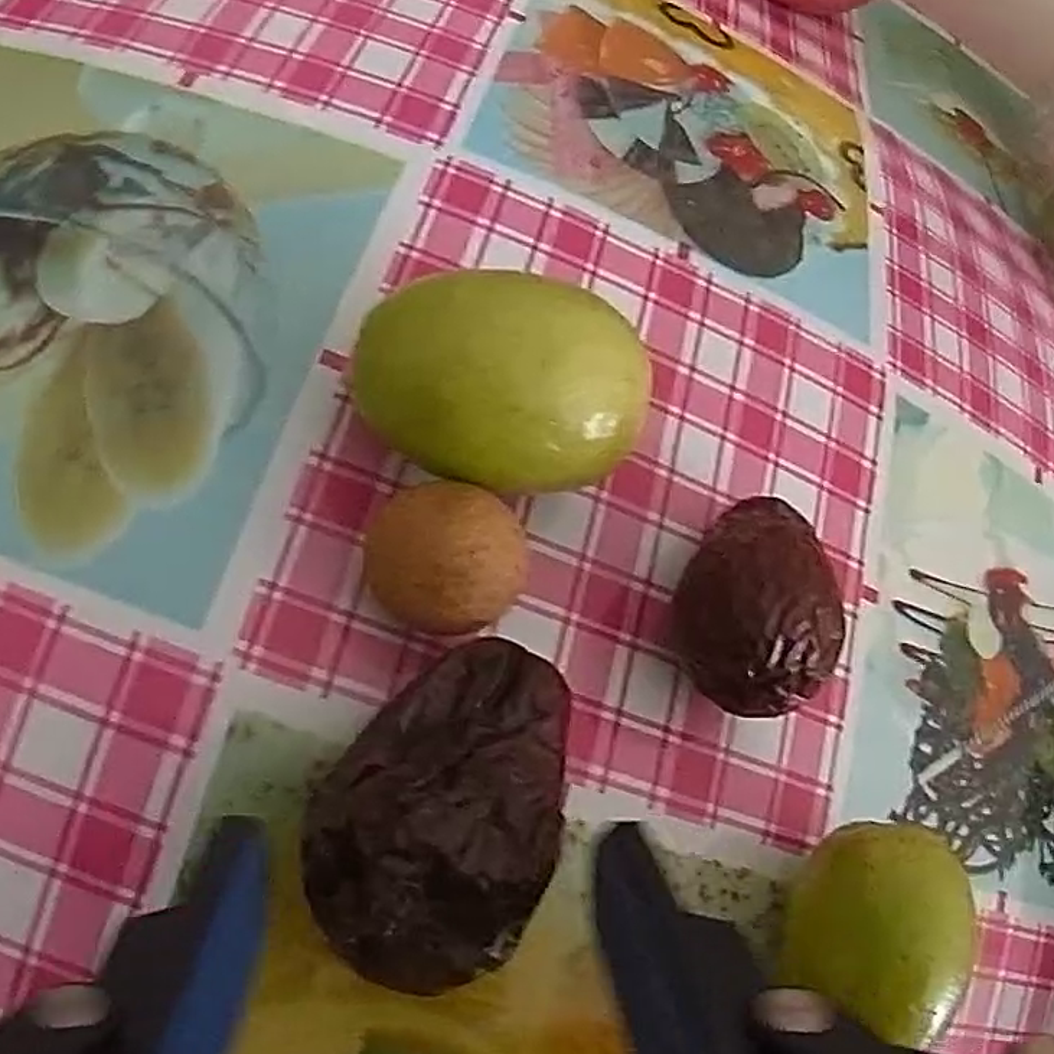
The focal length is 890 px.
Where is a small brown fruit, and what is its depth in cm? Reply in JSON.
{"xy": [441, 552], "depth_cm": 13.9}
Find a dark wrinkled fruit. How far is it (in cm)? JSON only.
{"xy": [437, 829], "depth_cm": 11.6}
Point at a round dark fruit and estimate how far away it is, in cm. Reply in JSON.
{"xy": [762, 603], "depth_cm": 14.1}
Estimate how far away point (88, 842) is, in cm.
13.3
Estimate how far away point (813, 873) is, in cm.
14.5
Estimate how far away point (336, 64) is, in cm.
18.5
